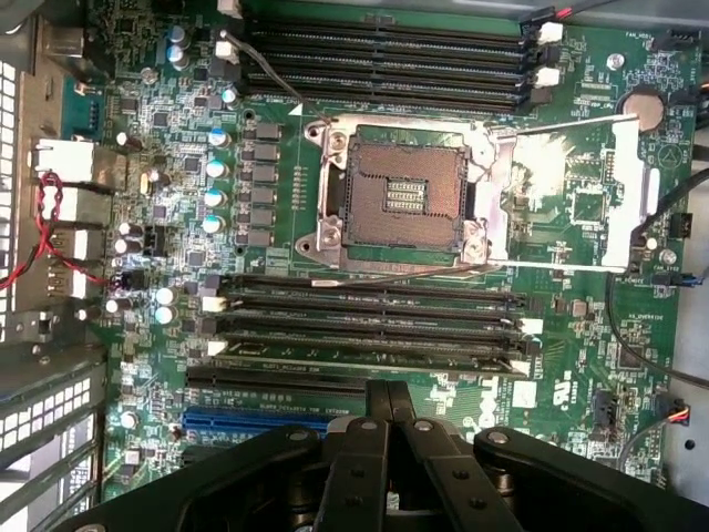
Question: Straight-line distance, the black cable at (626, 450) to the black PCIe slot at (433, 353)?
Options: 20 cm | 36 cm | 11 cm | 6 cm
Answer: 11 cm

